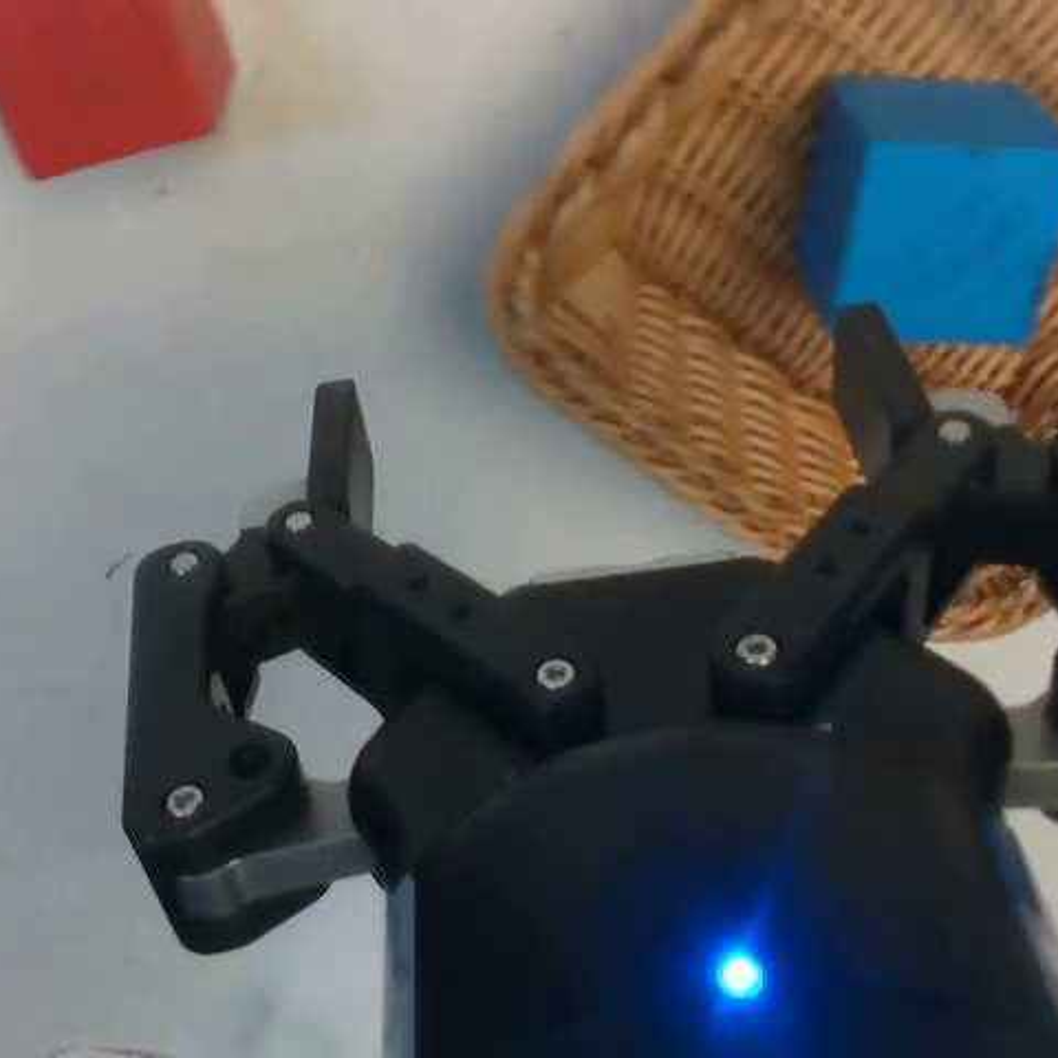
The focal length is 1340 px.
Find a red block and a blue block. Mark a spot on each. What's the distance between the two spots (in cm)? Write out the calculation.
Red block: pixel (98, 78), depth ≈ 31.2 cm
Blue block: pixel (935, 203), depth ≈ 30.9 cm
Difference across the image ≈ 19.4 cm
Depth difference = 31.2 - 30.9 = 0.3 cm
Distance = √(difference across the image² + depth difference²) = √(19.4² + 0.3²) = 19.4 cm
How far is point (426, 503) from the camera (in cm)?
44.2
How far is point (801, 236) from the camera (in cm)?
36.6
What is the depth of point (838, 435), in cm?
40.1
